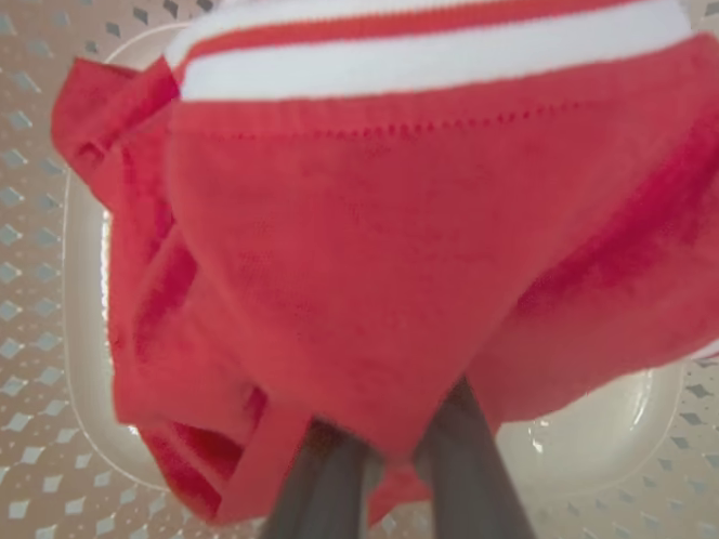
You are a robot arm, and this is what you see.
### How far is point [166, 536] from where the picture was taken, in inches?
I'd estimate 7.5 inches.

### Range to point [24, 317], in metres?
0.186 metres, roughly.

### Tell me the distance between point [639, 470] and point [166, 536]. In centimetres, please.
Roughly 19.2 centimetres in a straight line.

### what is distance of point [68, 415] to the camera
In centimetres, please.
20.2 centimetres or so.

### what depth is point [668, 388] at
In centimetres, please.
Looks like 21.8 centimetres.

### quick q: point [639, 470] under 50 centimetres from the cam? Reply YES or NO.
YES.

